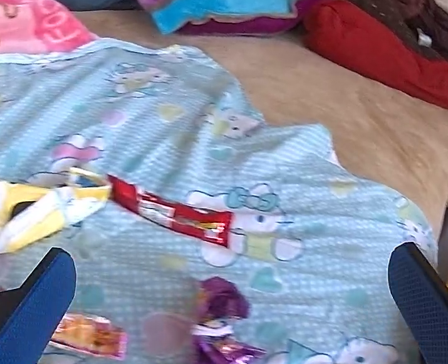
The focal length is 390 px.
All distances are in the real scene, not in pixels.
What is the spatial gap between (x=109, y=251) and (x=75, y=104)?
0.205m

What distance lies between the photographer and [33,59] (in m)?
0.455

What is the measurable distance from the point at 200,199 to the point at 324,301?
0.141 metres

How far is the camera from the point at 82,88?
16.59 inches

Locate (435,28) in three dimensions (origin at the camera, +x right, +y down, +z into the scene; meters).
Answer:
(0.551, -0.390, 0.835)

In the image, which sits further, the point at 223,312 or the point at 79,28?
the point at 79,28

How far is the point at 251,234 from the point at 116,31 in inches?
21.39

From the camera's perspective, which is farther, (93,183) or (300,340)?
(93,183)

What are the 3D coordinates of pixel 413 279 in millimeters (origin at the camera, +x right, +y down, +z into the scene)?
(52, 28, 95)

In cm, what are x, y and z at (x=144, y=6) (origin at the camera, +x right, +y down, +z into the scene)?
(-15.3, -33.5, 67.5)

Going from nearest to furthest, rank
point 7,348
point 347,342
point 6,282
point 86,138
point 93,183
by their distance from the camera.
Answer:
point 7,348 < point 6,282 < point 347,342 < point 93,183 < point 86,138

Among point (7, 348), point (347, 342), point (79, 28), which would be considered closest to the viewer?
point (7, 348)

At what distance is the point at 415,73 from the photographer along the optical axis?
0.772m

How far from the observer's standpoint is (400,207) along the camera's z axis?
395mm

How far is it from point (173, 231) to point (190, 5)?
1.713ft

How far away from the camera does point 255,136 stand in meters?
0.427

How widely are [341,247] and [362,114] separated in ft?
1.192

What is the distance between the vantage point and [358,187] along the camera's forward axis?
1.279 ft

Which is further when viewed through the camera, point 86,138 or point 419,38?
point 419,38

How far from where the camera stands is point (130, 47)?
57.1cm

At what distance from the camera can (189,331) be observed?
23.8 centimetres

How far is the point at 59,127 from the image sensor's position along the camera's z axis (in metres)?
0.368

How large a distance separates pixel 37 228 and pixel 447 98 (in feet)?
2.832
